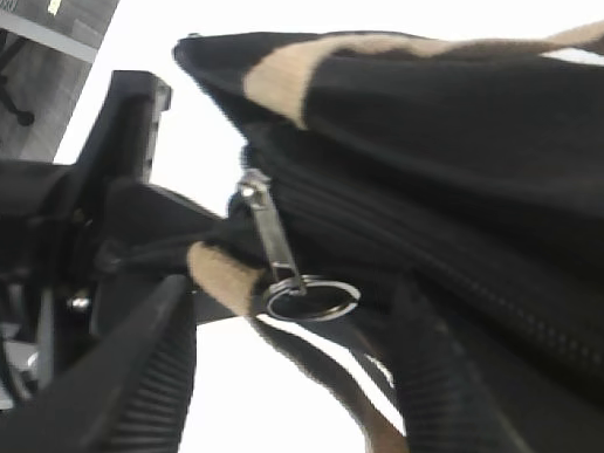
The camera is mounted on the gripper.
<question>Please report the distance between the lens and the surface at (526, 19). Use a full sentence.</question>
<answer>The depth of the surface at (526, 19) is 28.4 centimetres.</answer>
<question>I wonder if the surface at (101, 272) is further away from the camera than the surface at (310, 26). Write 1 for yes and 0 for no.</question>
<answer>0</answer>
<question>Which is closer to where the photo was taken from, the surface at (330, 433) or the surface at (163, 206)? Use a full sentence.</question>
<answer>Checking the surface at (330, 433) against the surface at (163, 206), the one with less depth is the surface at (163, 206).</answer>
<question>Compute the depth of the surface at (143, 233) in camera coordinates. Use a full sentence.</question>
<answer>In this image, the depth of the surface at (143, 233) is roughly 21.9 centimetres.</answer>
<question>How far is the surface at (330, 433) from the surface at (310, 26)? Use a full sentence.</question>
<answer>Measured point to point, the surface at (330, 433) and the surface at (310, 26) are 26.7 centimetres apart.</answer>
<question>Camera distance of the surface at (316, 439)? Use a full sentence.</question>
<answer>From where the picture was taken, the surface at (316, 439) is about 34.0 centimetres away.</answer>
